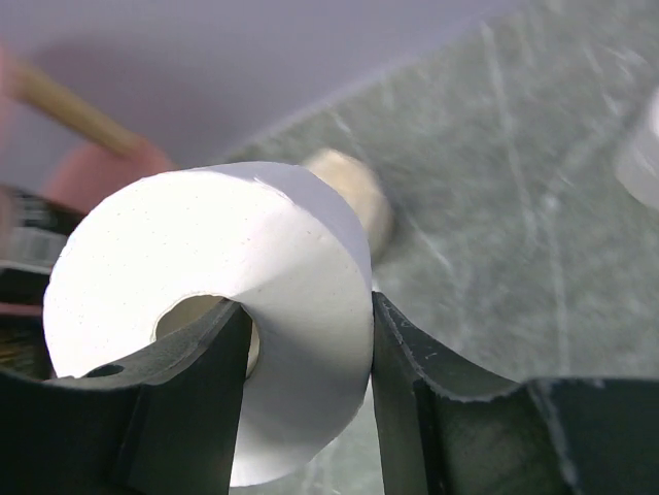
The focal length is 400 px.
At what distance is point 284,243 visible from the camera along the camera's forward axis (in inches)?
4.58

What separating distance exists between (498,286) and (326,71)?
0.366 meters

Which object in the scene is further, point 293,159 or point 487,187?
point 293,159

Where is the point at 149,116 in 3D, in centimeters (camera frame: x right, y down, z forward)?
(-24.0, -18.0, 53.8)

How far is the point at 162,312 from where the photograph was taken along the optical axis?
12.3cm

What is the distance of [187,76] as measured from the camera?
50.0 centimetres

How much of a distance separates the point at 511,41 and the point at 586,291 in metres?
0.344

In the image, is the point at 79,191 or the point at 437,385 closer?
the point at 437,385

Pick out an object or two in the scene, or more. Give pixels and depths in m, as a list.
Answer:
- paper towel roll (207, 268): 0.119 m

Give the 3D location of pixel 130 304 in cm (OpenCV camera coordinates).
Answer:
(-6.0, 1.7, 12.2)

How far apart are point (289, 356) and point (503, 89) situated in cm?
52.7

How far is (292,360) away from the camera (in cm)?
12.9

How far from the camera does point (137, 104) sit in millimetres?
514

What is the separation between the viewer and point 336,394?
0.434 ft

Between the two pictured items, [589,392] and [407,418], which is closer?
[589,392]

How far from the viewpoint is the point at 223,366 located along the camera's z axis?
103 mm

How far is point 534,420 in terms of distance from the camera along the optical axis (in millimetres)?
37

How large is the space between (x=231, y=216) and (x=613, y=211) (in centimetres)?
48.4
